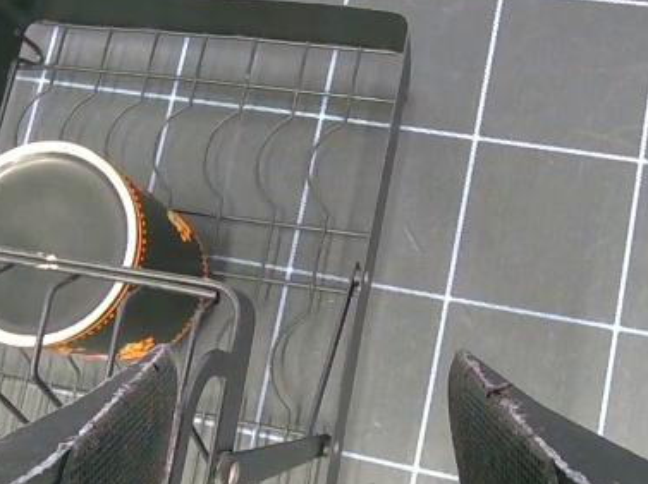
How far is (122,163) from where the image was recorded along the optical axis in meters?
0.48

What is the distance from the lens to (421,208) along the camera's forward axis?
441 mm

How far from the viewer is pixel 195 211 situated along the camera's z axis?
0.46 metres

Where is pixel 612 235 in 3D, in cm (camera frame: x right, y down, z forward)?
(18.0, -0.3, 42.0)

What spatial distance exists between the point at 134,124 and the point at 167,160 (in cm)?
3.8

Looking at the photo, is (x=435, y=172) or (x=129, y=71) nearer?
(x=435, y=172)

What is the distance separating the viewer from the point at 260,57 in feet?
1.57

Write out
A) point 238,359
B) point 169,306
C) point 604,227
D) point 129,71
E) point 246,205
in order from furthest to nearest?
1. point 129,71
2. point 246,205
3. point 604,227
4. point 169,306
5. point 238,359

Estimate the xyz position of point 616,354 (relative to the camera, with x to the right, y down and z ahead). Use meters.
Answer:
(0.177, 0.068, 0.404)

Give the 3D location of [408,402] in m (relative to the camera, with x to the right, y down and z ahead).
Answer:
(0.052, 0.100, 0.415)

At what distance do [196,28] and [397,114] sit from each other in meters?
0.15

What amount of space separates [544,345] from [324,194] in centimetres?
17.1

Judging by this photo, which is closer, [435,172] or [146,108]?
[435,172]

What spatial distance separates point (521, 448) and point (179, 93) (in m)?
0.43

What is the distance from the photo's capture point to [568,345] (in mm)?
409

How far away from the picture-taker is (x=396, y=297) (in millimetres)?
430

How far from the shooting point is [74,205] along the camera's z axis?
1.082ft

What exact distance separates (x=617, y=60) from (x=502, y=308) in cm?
18.0

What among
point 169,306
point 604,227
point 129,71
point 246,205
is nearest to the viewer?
point 169,306

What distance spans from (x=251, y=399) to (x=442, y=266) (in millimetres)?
149

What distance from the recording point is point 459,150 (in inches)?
17.54

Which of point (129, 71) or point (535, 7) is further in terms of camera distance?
point (129, 71)

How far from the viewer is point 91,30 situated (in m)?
0.50
